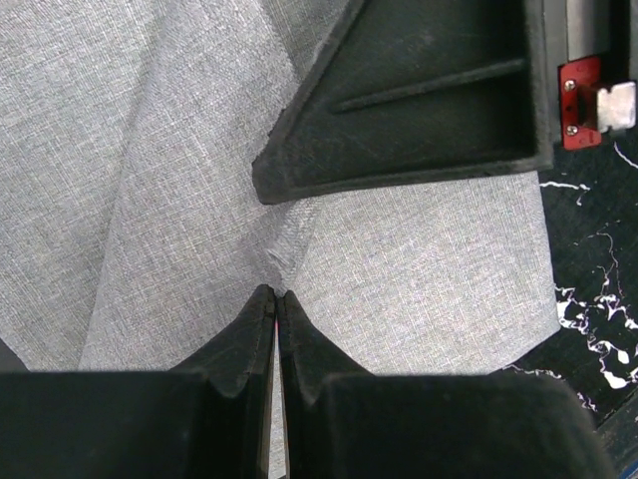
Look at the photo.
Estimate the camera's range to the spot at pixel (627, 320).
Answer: Approximately 11.2 inches
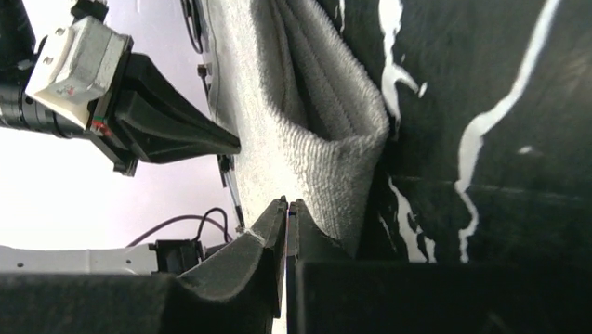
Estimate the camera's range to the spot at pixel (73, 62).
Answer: Approximately 8.9 inches
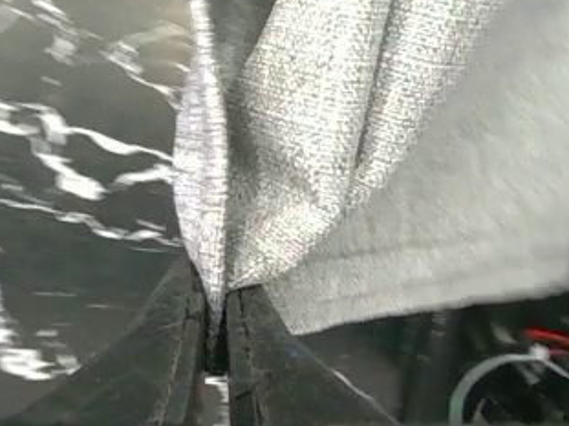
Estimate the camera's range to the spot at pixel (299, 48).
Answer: Approximately 6.2 inches
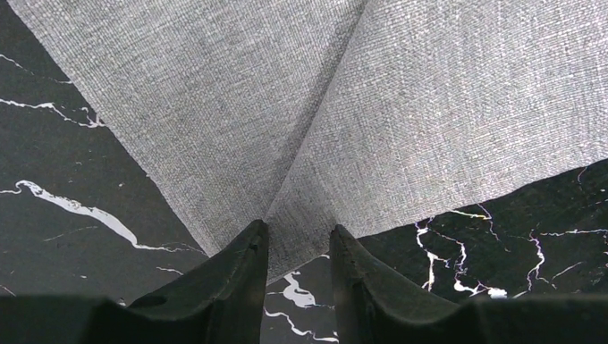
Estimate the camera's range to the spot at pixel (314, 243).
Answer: Approximately 6.1 inches
